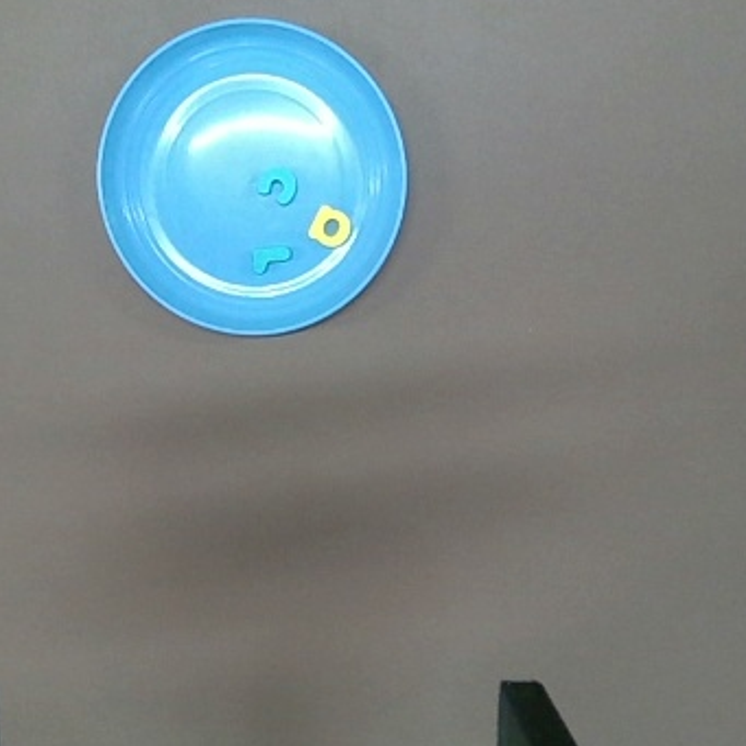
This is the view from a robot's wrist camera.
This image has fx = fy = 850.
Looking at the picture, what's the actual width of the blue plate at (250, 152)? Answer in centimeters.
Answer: 19.6
